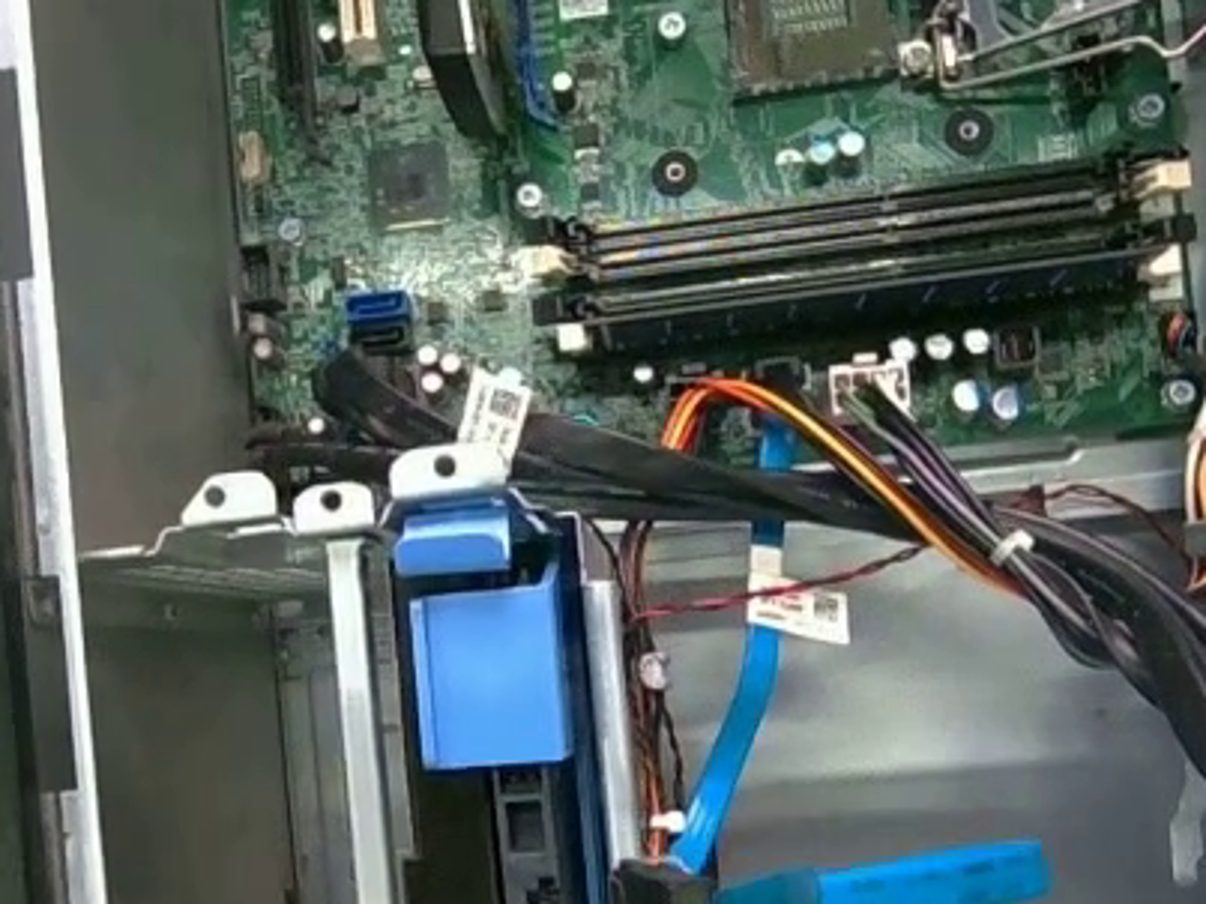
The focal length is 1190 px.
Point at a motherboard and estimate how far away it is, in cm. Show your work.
Location: (617, 151)
Edge pixels: (237, 170), (1186, 170)
Apparent size = 1186 - 237 = 949 px
True size: about 24.0 cm
Distance = focal length * true size / apparent size = 1190 * 24.0 / 949 = 30.1 cm
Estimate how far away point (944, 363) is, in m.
0.298
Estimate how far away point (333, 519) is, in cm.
17.8
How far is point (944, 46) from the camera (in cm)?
30.0
